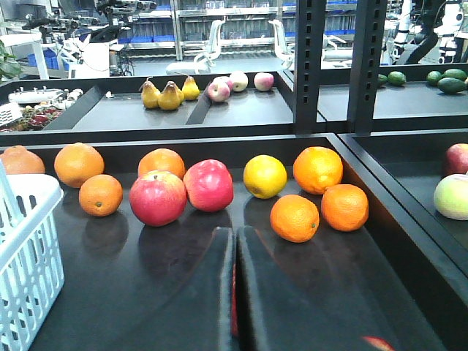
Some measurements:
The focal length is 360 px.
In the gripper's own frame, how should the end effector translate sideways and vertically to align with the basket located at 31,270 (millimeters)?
Left: 219 mm, down: 180 mm.
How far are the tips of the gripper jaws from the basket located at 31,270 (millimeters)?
368 mm.
